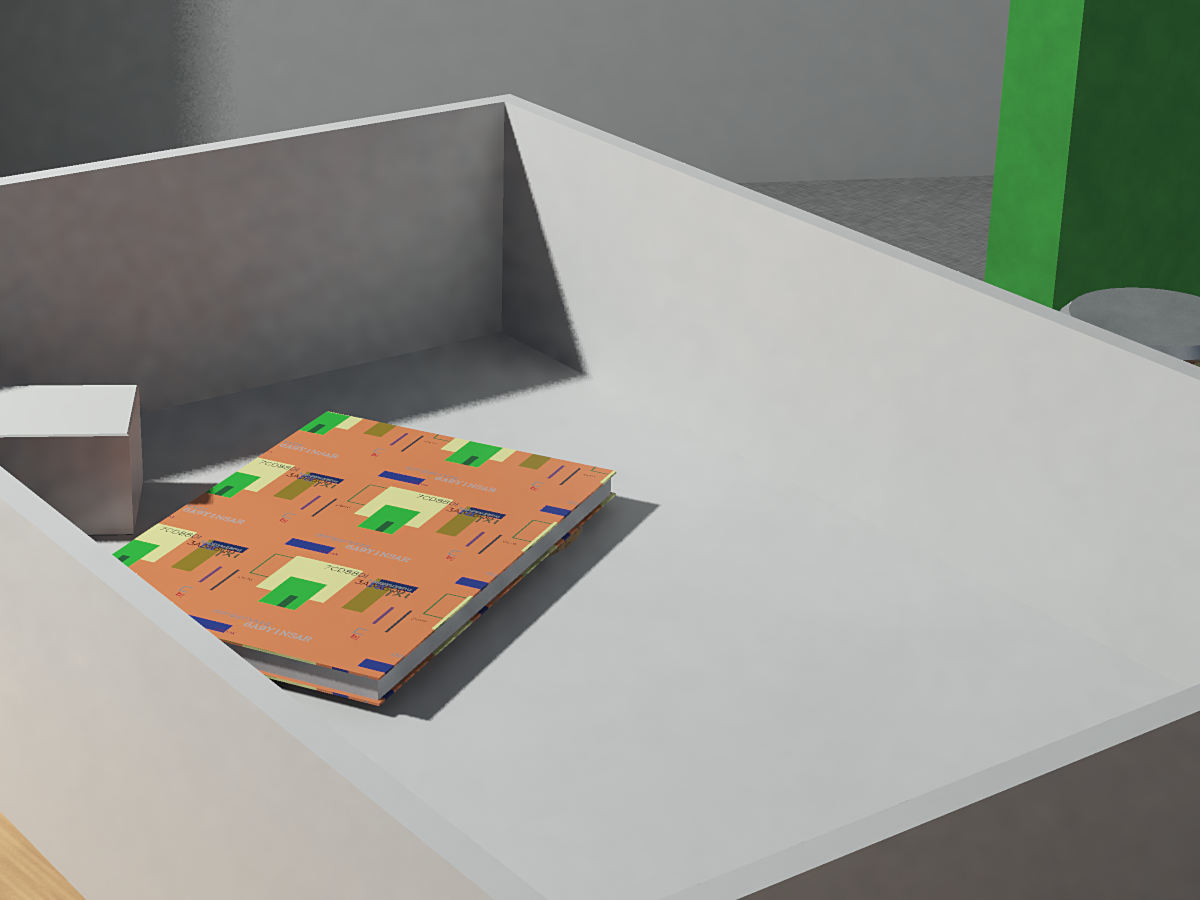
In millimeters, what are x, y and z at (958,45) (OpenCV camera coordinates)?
(631, -712, 4413)

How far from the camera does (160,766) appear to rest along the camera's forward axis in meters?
0.707

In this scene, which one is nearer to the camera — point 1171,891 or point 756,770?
point 1171,891

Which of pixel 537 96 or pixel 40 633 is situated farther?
pixel 537 96

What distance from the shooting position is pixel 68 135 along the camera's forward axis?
418.0 cm

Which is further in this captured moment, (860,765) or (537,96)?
(537,96)

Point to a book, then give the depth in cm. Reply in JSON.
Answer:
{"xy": [362, 548], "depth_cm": 97.3}

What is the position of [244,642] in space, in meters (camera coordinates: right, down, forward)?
(-0.127, 0.069, 0.898)

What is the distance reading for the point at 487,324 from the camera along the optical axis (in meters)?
1.234

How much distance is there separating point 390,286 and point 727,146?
10.708ft

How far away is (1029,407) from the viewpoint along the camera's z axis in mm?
953

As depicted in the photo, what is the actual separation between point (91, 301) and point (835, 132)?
343.5 cm

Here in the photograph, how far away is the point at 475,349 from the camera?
47.92 inches

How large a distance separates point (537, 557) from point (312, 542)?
89 millimetres

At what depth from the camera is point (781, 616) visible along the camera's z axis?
962mm

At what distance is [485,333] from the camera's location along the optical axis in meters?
1.235

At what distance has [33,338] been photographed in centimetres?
108.5

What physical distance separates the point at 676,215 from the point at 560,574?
0.646ft
